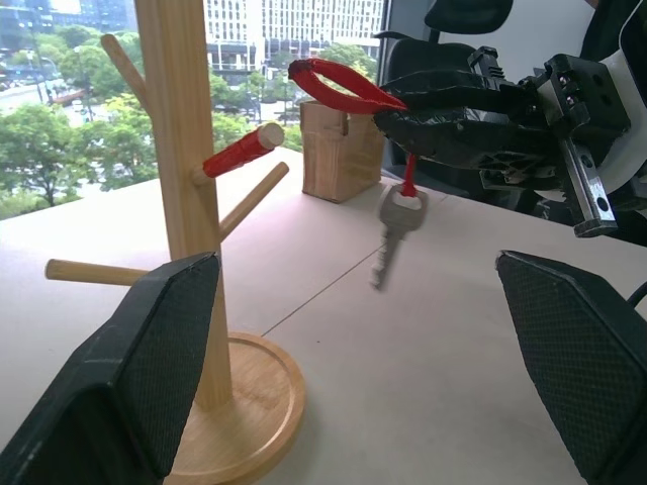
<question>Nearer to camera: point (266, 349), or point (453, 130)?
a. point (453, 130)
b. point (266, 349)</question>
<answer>a. point (453, 130)</answer>
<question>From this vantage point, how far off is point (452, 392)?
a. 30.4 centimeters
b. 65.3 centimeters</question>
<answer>a. 30.4 centimeters</answer>
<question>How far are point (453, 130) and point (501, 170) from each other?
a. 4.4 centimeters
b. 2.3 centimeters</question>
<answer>a. 4.4 centimeters</answer>
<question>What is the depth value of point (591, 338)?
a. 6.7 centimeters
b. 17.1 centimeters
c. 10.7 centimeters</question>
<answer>a. 6.7 centimeters</answer>
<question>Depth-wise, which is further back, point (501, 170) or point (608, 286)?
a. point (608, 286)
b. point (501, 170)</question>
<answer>b. point (501, 170)</answer>
